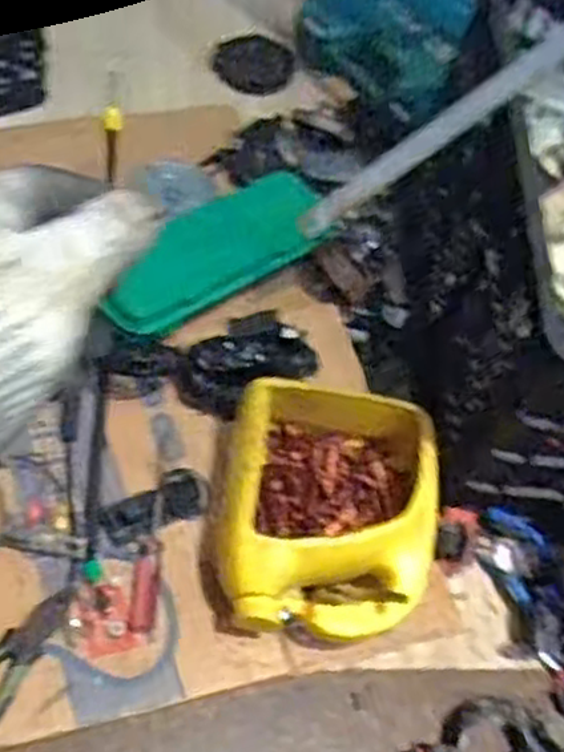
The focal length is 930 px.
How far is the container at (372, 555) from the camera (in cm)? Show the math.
Opposite edges: (322, 386), (322, 641)
True size ~ 22.4 cm
Size in pixels = 641 - 386 = 255 px
Distance from the camera = focal length * true size / size in pixels = 930 * 22.4 / 255 = 81.7 cm
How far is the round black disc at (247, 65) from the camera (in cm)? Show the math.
Opposite edges: (210, 64), (295, 64)
True size ~ 10.7 cm
Size in pixels = 295 - 210 = 85 px
Distance from the camera = focal length * true size / size in pixels = 930 * 10.7 / 85 = 117.1 cm
